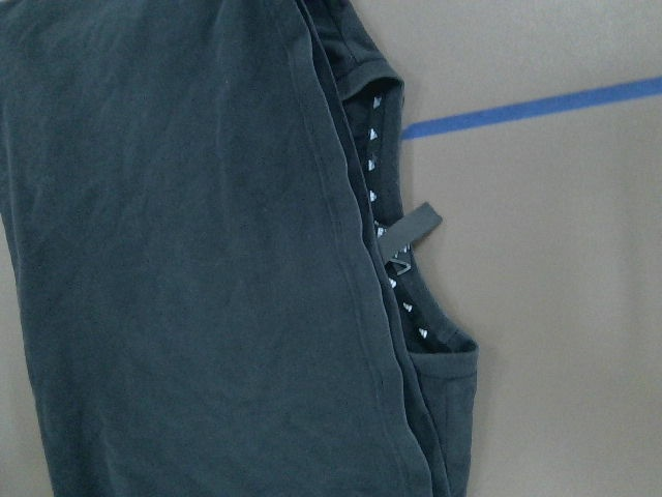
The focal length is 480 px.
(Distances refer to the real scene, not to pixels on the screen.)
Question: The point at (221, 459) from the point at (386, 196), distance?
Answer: 22.7 cm

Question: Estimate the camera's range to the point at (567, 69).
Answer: 27.5 cm

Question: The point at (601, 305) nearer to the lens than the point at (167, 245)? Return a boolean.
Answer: true

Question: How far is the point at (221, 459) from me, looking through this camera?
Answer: 35.4 cm

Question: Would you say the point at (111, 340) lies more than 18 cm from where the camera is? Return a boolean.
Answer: true

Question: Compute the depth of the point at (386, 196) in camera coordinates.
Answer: 30.8 cm

